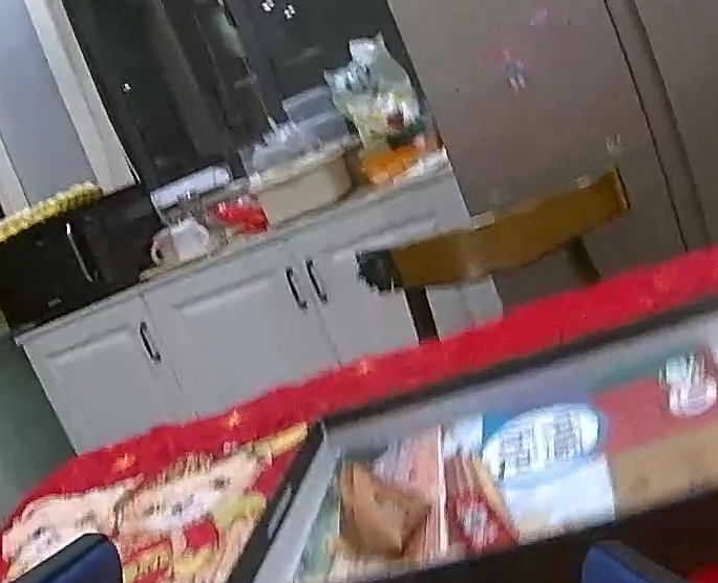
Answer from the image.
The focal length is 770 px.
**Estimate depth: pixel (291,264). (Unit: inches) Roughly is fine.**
About 80 in from the camera.

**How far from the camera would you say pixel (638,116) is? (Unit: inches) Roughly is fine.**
It's 57 in away.

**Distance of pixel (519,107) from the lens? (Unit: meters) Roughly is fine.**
1.48 m, roughly.

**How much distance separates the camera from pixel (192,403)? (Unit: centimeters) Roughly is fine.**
Pixel (192,403) sits about 217 cm away.

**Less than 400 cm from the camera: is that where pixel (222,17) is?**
Yes

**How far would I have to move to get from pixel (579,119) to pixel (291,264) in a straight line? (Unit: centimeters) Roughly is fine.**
It's about 86 cm.

